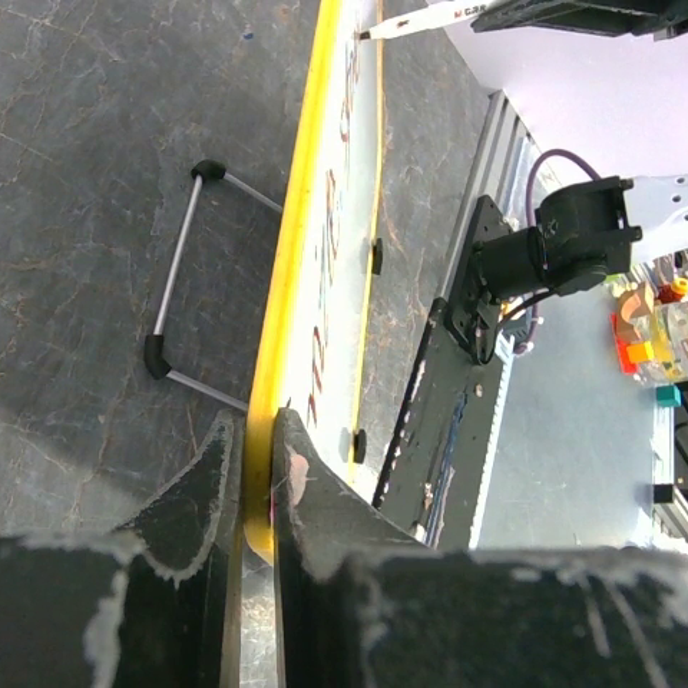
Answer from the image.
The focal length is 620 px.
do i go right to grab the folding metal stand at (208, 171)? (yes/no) no
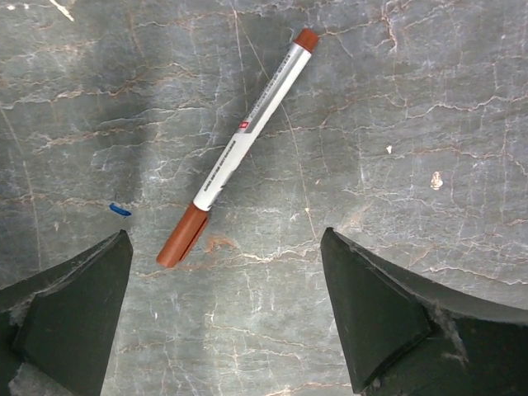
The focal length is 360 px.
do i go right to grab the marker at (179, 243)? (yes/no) no
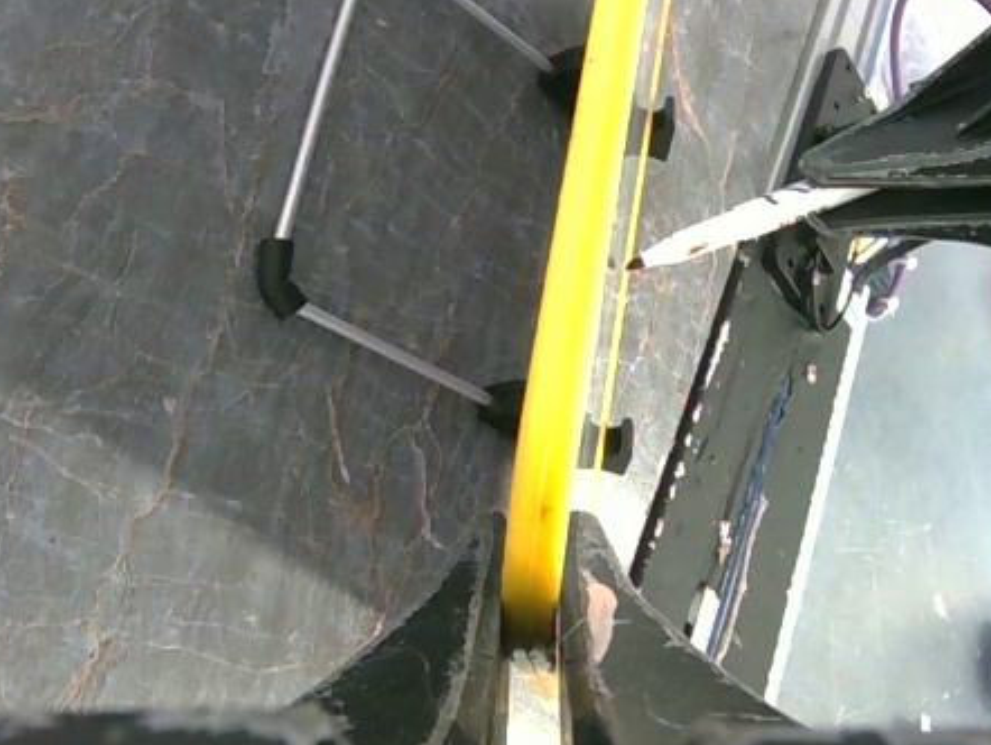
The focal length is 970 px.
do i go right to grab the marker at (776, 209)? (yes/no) yes
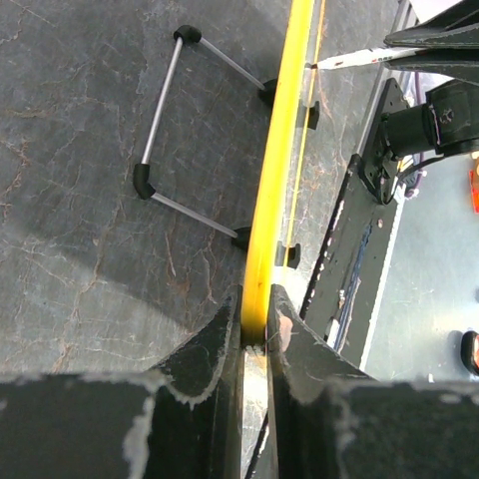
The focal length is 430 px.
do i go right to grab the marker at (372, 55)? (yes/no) yes
